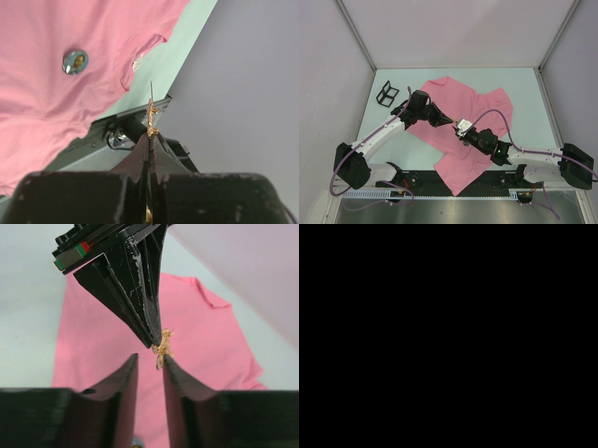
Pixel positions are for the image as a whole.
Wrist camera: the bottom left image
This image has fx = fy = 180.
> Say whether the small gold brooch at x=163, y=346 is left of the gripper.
No
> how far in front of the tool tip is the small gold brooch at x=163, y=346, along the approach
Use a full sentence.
The gripper's remaining advance to be level with the small gold brooch at x=163, y=346 is 16 mm.
